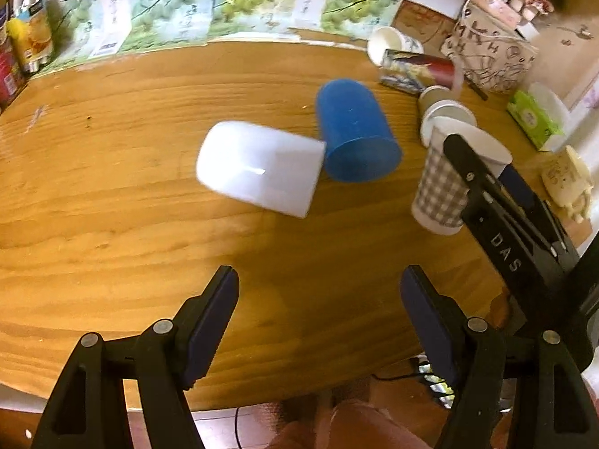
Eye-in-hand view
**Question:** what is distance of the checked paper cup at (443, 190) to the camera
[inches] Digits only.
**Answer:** 7.5

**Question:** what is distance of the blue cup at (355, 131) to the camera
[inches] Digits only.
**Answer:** 8.7

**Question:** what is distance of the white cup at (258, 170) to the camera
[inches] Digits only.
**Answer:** 7.4

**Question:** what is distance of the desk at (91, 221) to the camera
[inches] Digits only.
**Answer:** 7.0

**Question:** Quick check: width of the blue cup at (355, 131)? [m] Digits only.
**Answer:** 0.062

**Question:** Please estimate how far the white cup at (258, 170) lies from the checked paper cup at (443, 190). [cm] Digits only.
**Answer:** 13.5

